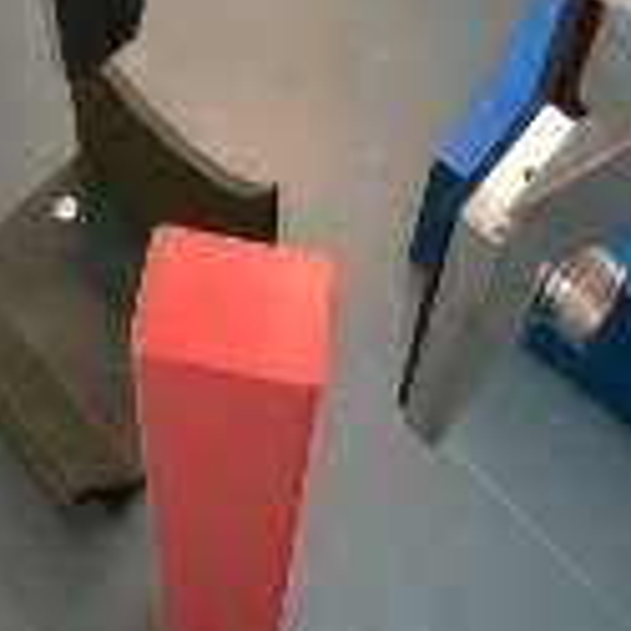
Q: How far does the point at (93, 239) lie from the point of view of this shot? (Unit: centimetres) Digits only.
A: 35.1
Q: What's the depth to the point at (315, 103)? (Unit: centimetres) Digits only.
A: 41.4
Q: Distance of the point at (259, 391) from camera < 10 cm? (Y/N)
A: N
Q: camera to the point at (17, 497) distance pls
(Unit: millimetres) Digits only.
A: 300
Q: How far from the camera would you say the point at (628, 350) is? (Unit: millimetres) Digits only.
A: 325
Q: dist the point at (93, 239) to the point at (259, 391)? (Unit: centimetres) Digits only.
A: 21.1
